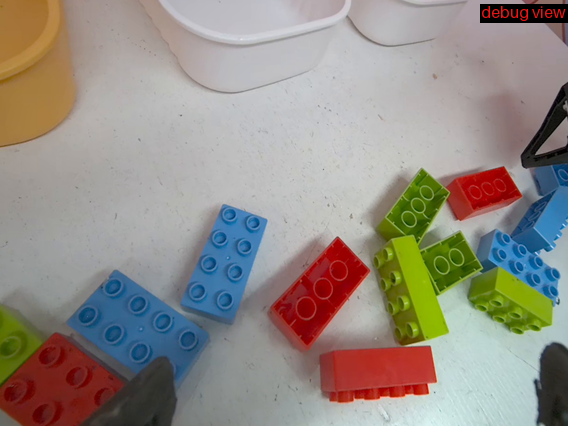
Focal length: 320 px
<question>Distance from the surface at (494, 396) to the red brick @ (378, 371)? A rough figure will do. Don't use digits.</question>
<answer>One hundred seven millimetres.</answer>
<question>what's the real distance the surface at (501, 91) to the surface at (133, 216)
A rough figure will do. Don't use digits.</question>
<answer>Four hundred twenty millimetres.</answer>
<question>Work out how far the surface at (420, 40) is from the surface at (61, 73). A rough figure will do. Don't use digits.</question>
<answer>Three hundred fifty-six millimetres.</answer>
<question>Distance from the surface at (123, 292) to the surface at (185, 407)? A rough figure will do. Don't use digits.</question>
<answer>Sixty-eight millimetres.</answer>
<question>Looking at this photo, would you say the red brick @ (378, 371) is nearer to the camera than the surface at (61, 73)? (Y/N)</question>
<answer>Y.</answer>
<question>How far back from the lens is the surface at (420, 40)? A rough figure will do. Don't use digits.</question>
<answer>Three hundred sixty-two millimetres.</answer>
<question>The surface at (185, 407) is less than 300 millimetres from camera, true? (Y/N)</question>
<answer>Y.</answer>
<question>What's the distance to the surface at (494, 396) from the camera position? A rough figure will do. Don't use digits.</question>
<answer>Eighty-two millimetres.</answer>
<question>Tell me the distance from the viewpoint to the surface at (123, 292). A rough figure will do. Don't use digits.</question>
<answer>One hundred ninety-one millimetres.</answer>
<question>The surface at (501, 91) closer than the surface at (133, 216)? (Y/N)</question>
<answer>N.</answer>
